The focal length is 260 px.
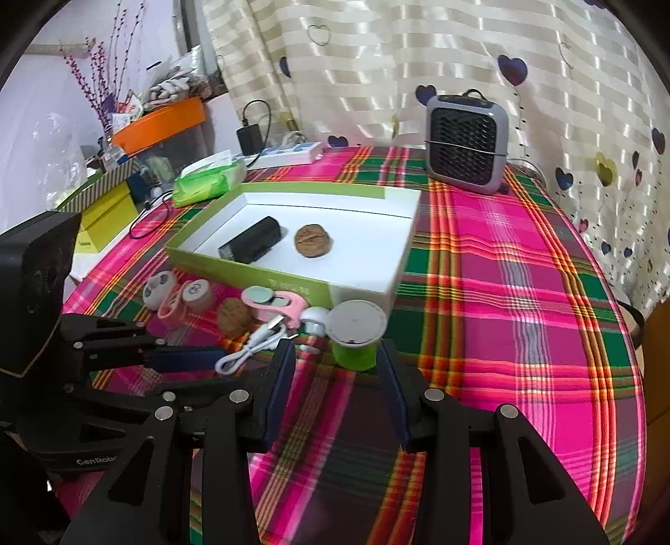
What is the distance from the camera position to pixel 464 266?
0.675 feet

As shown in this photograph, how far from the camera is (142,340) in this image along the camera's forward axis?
13.2cm

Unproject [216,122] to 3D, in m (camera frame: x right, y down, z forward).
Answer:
(-0.320, -0.434, 0.554)

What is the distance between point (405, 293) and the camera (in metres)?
0.194

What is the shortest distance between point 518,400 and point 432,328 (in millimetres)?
80

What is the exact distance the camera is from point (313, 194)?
0.294 m

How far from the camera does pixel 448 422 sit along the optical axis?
0.063 m

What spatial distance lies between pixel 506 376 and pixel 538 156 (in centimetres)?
50.9

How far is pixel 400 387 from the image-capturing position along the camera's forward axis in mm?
83

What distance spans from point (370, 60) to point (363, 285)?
457mm

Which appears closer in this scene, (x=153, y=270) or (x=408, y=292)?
(x=408, y=292)

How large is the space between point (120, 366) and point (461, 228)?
324 millimetres

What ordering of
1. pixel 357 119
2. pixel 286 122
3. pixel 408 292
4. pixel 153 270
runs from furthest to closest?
pixel 286 122 > pixel 357 119 > pixel 153 270 > pixel 408 292

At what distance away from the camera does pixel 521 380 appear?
12.4 cm

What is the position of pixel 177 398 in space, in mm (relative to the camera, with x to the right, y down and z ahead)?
(-83, 62, 109)

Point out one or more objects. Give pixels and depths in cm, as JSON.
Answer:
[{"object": "black block", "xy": [251, 241], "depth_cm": 23.4}, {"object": "pink clip", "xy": [272, 303], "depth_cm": 17.9}, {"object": "grey mini heater", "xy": [465, 141], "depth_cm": 26.6}, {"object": "green tissue pack", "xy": [210, 182], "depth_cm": 38.7}, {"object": "walnut", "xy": [313, 242], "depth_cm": 22.3}, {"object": "green-based round cap", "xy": [356, 336], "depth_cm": 13.6}]

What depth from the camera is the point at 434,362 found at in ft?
0.489

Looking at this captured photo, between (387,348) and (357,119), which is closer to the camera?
(387,348)
